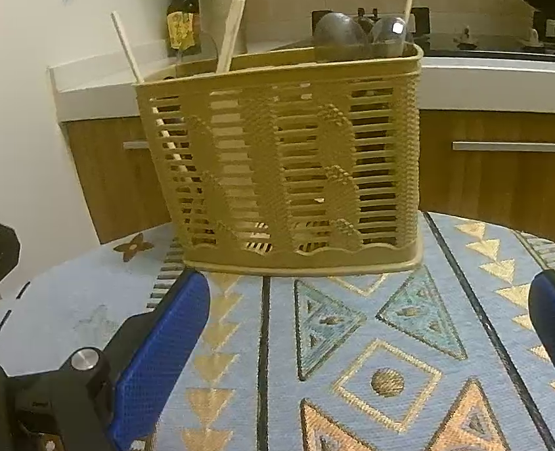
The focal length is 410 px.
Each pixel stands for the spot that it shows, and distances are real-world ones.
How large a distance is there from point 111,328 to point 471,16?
1000 mm

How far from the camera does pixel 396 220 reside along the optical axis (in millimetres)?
258

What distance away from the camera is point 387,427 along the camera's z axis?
0.18 m

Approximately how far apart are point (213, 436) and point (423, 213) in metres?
0.25

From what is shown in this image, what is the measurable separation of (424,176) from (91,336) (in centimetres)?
41.0

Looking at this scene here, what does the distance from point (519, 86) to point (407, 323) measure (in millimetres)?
317

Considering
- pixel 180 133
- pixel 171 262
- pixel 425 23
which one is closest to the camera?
pixel 180 133

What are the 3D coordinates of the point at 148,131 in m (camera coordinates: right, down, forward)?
(-0.092, -0.061, 0.268)

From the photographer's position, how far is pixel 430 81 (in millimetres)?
406

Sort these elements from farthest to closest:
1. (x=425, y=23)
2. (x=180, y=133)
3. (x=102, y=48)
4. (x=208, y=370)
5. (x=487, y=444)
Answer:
(x=102, y=48) > (x=425, y=23) > (x=180, y=133) > (x=208, y=370) > (x=487, y=444)

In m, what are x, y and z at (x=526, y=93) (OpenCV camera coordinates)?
(0.275, -0.145, 0.372)

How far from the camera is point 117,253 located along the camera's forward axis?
35.9 cm

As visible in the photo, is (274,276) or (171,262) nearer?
(274,276)

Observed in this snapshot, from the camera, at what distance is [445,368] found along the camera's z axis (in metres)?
0.20

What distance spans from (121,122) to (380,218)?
48.0 cm

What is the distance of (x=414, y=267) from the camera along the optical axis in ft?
0.90

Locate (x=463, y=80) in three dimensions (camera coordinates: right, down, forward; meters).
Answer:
(0.203, -0.160, 0.392)

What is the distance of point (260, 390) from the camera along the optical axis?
0.21 m

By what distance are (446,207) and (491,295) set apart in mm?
278

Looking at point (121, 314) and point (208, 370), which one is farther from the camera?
point (121, 314)

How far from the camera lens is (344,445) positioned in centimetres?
17.4

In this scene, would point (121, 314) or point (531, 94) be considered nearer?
point (121, 314)

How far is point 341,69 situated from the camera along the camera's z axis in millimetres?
208
